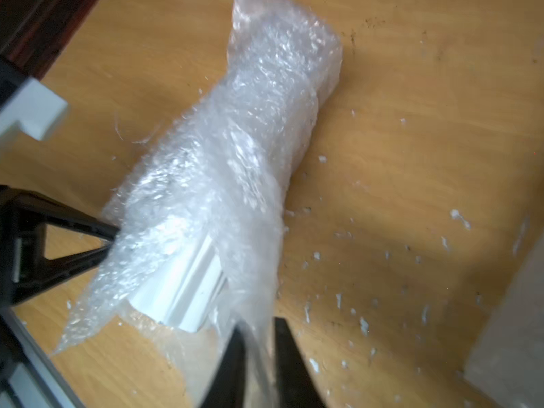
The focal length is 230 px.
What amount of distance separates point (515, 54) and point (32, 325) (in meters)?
0.581

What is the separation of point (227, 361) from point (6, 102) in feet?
0.602

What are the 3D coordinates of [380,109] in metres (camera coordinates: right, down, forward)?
(0.108, -0.089, 0.240)

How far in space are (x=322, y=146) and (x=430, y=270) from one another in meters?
0.136

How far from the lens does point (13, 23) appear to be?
0.400 metres

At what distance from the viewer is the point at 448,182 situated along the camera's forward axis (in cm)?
20.8

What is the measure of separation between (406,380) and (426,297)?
2.28 inches

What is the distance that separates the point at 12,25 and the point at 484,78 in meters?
0.752

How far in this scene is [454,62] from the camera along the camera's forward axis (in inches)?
9.45

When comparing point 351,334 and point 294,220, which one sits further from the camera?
point 294,220

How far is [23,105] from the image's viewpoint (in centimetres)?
12.6

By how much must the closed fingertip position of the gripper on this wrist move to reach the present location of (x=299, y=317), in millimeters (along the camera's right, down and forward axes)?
(30, 40, 102)

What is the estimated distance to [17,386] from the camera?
0.778ft

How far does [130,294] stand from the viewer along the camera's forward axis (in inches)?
6.04

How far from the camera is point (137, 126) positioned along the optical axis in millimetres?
304

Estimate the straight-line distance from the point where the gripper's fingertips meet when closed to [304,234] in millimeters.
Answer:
130

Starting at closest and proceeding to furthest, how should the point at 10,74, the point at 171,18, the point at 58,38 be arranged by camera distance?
the point at 10,74 < the point at 171,18 < the point at 58,38

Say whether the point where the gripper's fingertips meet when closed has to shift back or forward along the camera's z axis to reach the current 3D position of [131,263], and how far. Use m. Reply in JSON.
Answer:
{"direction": "forward", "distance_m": 0.058}

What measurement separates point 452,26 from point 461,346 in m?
0.284

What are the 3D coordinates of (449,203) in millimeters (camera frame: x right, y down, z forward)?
(146, 0, 203)

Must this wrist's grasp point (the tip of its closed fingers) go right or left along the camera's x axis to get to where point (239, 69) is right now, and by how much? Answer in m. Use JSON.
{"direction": "left", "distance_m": 0.019}

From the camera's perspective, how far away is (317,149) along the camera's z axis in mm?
241

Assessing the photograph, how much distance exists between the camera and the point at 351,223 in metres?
0.213

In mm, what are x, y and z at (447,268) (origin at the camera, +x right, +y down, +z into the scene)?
(135, 46, 190)

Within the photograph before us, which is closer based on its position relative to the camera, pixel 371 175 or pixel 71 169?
pixel 371 175

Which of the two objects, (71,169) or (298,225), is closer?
(298,225)

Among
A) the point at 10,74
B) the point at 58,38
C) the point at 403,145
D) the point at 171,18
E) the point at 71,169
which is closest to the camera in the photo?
the point at 10,74
